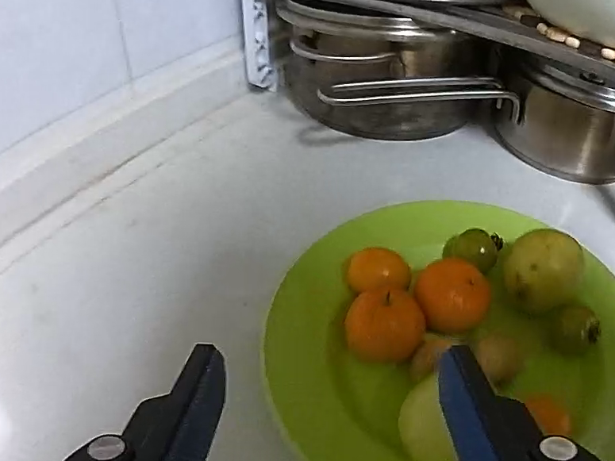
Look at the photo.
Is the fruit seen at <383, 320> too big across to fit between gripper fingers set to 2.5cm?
Yes
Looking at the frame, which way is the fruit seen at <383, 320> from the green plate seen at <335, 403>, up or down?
Up
